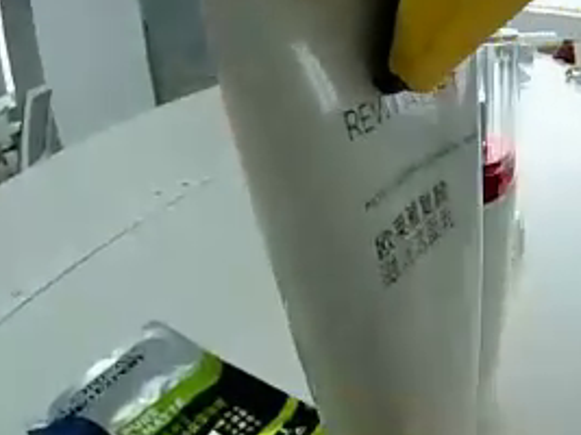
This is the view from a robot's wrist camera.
[request] Range to the spot at 329,279?
[reply] About 2.7 inches.
[request] What distance is the spot at 214,127 from the camera at?
[reply] About 30.4 inches.
[request] How far from the camera would you say the spot at 573,209 is?
[reply] About 13.5 inches.
[request] distance camera the spot at 553,190
[reply] About 15.0 inches.
[request] quick q: the spot at 75,183 under 40 inches from the cam?
[reply] Yes.
